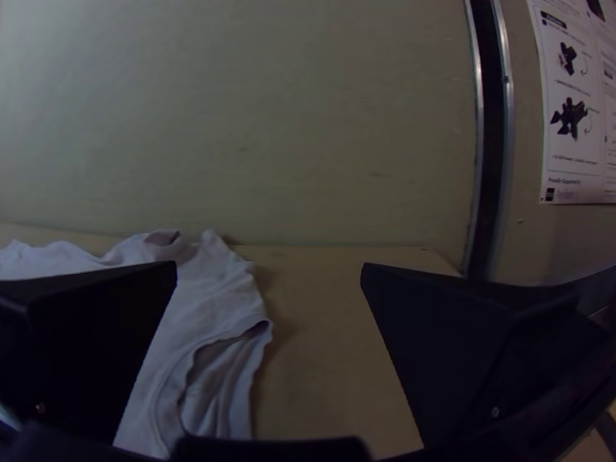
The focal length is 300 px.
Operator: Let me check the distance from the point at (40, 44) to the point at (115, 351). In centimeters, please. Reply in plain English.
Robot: The point at (40, 44) and the point at (115, 351) are 92.8 cm apart.
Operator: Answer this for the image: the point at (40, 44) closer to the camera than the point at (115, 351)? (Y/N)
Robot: N
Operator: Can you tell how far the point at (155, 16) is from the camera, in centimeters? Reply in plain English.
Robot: Relative to the camera, the point at (155, 16) sits at a depth of 44.4 cm.
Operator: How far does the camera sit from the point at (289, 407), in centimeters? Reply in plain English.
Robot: The distance between the lens and the point at (289, 407) is 21.3 cm.
